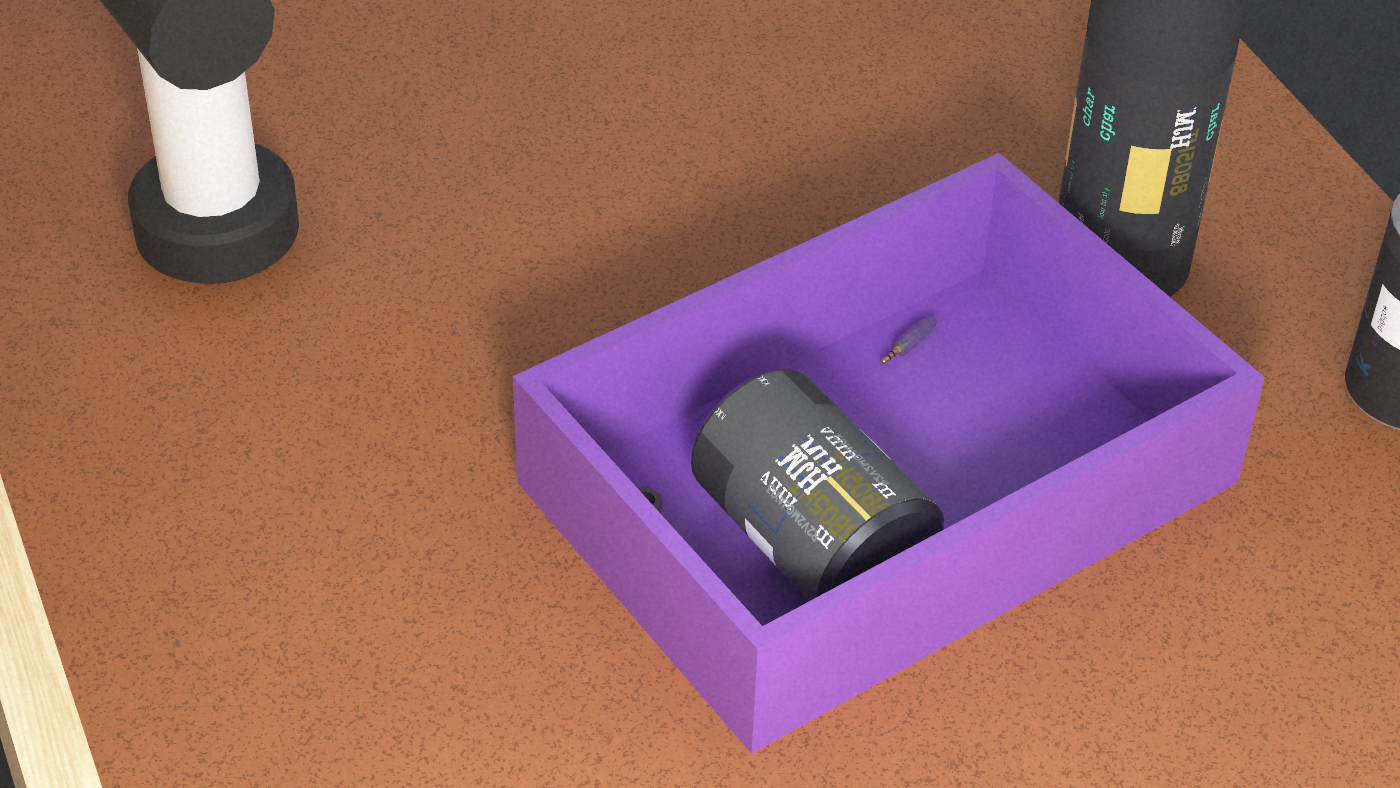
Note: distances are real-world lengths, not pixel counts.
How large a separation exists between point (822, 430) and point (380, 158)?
0.38 meters

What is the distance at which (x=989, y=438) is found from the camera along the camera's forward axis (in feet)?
4.21

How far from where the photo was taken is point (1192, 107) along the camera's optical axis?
1265 mm

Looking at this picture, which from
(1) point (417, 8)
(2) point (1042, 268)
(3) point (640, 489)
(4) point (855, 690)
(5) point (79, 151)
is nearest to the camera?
(4) point (855, 690)

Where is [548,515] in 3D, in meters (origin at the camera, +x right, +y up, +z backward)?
(-0.074, -0.060, -1.241)

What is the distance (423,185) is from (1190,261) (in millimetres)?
424

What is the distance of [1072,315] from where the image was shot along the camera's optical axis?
1.32 meters

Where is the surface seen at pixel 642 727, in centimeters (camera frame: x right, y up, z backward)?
(-2.6, -15.2, -115.5)

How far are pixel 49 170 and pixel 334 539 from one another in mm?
329

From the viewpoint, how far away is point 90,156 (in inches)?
56.21

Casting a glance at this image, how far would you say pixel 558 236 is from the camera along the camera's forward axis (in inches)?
54.67

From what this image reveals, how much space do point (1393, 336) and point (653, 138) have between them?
1.423ft

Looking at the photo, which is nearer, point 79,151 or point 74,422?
point 74,422

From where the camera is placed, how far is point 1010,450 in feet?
4.19

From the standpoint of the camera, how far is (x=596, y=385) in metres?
1.23

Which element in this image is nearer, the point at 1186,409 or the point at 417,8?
the point at 1186,409

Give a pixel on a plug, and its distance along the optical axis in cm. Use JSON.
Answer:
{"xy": [911, 338], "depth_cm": 132.1}

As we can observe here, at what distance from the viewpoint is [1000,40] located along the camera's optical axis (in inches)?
59.86
